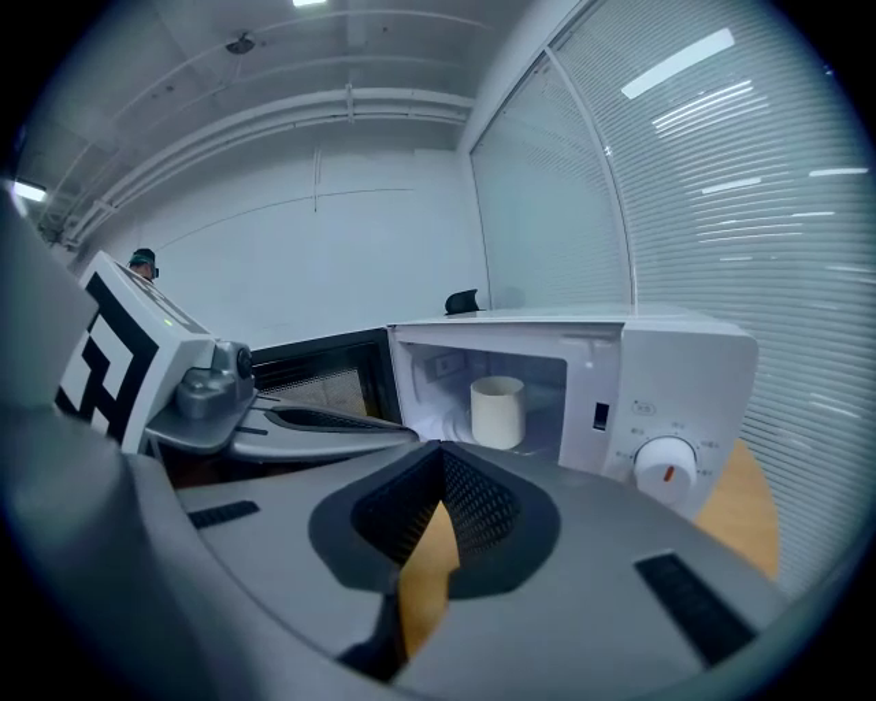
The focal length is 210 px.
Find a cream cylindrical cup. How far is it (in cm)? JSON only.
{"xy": [497, 397], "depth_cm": 27.6}
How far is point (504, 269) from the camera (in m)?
1.407
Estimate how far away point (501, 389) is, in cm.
33.9
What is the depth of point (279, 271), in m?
1.449
